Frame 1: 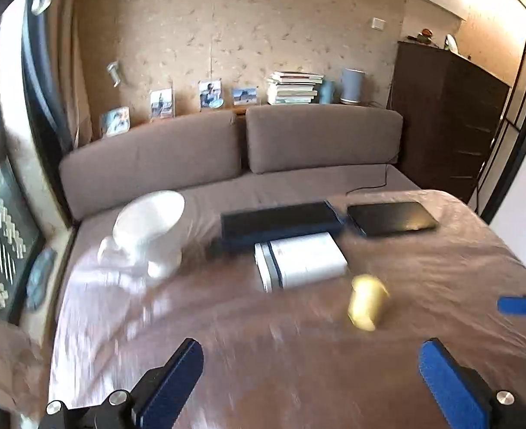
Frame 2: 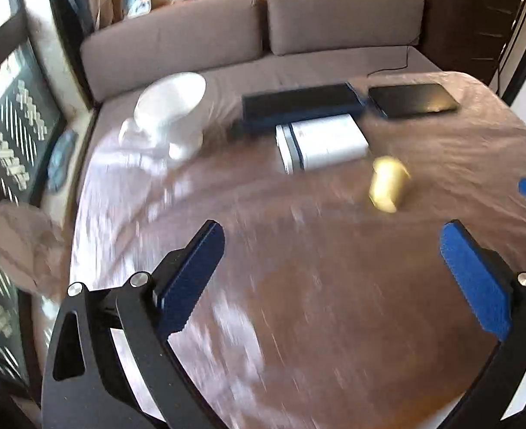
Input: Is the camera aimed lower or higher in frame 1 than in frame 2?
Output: higher
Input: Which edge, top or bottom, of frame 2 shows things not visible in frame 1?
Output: bottom
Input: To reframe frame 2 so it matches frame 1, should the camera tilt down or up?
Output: up
